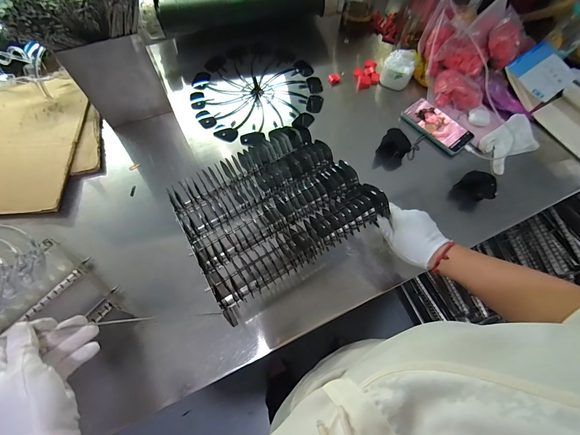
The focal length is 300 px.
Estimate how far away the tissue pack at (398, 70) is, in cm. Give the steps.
Edge pixels: (397, 49), (397, 91)
Actual size ≈ 10.7 cm
Apparent size = 91 − 49 = 42 px
Distance = focal length × actual size / apparent size = 300 × 10.7 / 42 = 76.4 cm
